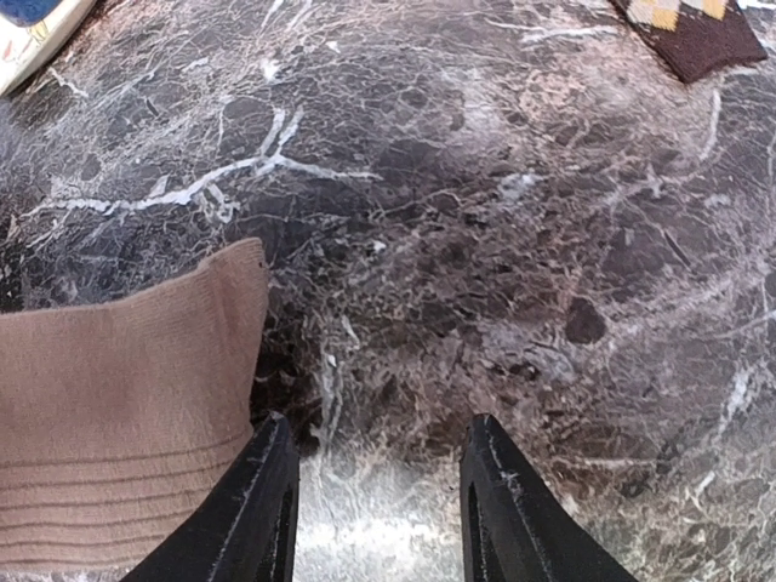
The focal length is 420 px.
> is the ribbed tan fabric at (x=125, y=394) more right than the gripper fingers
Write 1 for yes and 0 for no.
0
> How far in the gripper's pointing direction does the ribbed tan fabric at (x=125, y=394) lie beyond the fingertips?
about 0.021 meters
